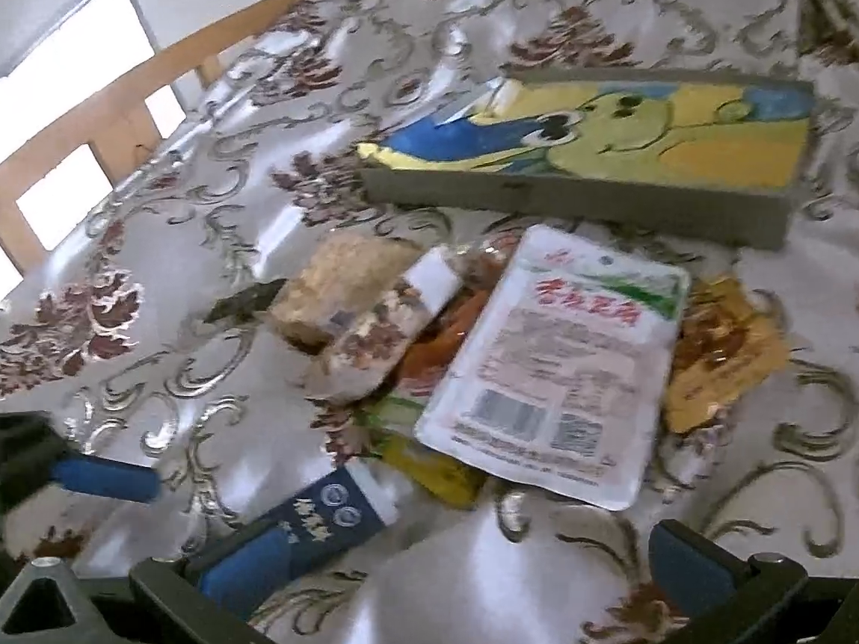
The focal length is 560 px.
Locate a white-and-red pouch and estimate the distance from the camera (cm).
(558, 367), 26.5 centimetres

Depth reading at the amber packet near (721, 353)?
24.0 centimetres

Give a pixel on the cartoon lid, and its distance along the optical axis in cm.
(603, 145), 44.2 centimetres

